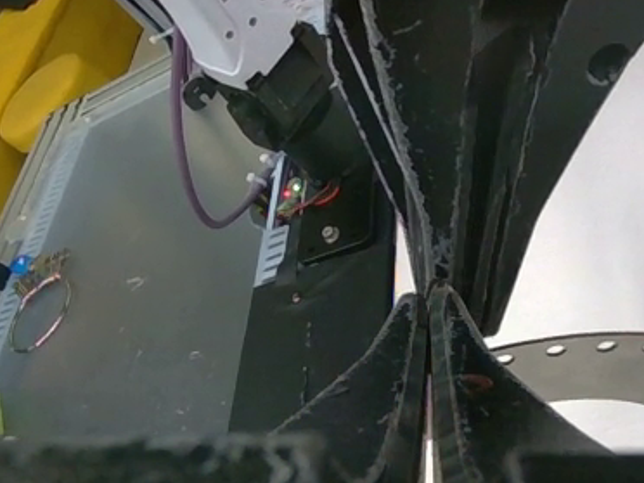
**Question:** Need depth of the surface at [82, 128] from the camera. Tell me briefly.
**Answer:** The camera is separated from the surface at [82, 128] by 102.2 centimetres.

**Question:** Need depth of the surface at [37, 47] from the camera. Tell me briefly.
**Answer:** The camera is separated from the surface at [37, 47] by 279.7 centimetres.

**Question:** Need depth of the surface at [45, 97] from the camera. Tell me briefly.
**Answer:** The camera is separated from the surface at [45, 97] by 258.6 centimetres.

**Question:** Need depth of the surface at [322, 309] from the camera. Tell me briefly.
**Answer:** The camera is separated from the surface at [322, 309] by 56.3 centimetres.

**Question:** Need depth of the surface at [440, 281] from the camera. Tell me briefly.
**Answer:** The camera is separated from the surface at [440, 281] by 15.4 centimetres.

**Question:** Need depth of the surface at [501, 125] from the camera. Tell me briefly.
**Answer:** The camera is separated from the surface at [501, 125] by 14.2 centimetres.

